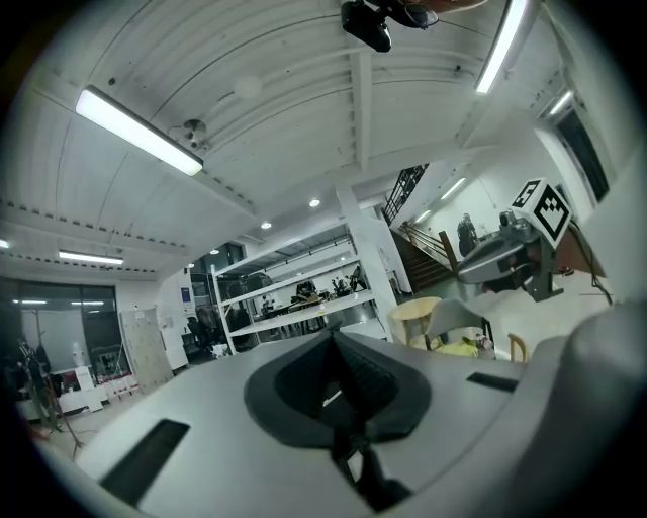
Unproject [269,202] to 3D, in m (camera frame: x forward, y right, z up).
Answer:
(2.444, -0.997, 0.949)

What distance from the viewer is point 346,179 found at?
221.2 centimetres

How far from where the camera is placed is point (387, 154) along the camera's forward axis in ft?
7.13

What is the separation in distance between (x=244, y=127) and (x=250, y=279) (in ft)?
5.90

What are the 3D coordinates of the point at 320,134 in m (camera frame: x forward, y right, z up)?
(1.549, -0.080, 1.501)

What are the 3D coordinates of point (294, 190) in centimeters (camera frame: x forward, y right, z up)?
(238.4, -54.5, 111.9)

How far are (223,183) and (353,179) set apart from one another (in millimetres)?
1874

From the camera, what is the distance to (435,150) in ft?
6.80

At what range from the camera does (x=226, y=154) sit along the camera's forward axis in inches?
52.85

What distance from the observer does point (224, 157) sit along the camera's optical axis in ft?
4.49

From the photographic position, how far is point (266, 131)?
128.2 cm

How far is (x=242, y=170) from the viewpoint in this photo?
1.67m

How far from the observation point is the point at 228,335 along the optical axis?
1.74 m

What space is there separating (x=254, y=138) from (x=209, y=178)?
30.11 inches

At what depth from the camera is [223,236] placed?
2.62m
